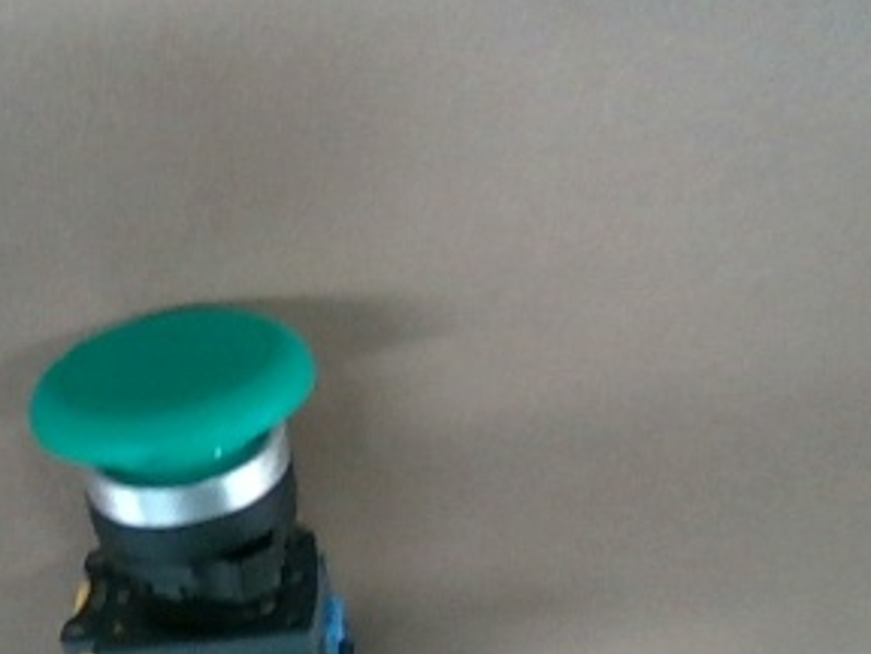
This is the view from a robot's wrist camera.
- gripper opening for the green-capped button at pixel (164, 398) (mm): 36
